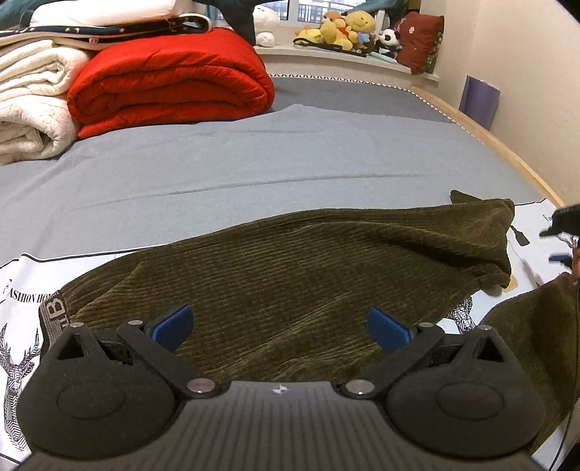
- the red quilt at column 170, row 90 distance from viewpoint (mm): 528
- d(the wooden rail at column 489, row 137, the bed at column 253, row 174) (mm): 868
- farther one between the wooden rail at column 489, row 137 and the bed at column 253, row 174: wooden rail
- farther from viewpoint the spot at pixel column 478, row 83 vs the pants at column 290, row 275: spot at pixel column 478, row 83
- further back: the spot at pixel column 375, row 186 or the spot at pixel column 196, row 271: spot at pixel column 375, row 186
